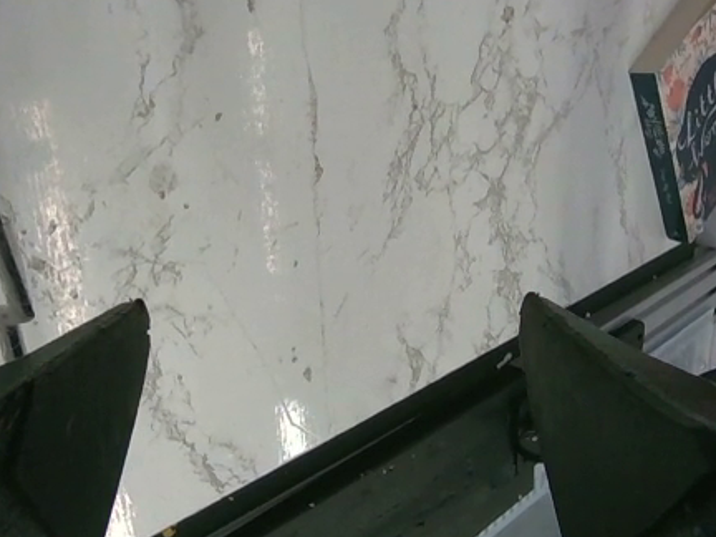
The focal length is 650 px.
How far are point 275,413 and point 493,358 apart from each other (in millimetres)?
199

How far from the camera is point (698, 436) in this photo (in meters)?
0.077

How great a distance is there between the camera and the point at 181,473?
31.4 centimetres

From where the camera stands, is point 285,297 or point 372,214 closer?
point 285,297

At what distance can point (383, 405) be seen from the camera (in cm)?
40.5

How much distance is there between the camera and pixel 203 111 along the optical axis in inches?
10.82

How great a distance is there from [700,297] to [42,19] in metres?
0.711

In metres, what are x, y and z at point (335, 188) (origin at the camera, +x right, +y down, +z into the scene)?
(-0.012, -0.042, 0.336)

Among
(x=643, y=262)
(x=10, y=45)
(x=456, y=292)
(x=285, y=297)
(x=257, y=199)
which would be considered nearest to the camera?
(x=10, y=45)

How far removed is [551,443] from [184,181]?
0.652 feet

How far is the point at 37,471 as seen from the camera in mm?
95

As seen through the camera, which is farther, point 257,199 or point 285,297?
point 285,297

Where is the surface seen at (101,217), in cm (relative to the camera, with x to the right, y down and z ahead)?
(-10.3, -2.0, 25.6)

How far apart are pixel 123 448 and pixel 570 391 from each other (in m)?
0.088

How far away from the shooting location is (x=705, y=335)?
30.12 inches

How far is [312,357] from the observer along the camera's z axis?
35.4cm

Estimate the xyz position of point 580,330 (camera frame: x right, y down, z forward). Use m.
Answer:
(0.040, 0.011, 0.120)

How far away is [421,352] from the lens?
1.371 ft

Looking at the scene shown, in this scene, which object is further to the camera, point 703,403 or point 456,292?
point 456,292

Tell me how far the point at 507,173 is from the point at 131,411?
1.129 ft

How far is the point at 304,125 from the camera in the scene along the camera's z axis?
31.2cm

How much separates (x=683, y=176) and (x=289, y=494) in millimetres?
435

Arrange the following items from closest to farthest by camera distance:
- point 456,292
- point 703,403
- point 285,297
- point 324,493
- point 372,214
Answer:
point 703,403 < point 285,297 < point 372,214 < point 324,493 < point 456,292
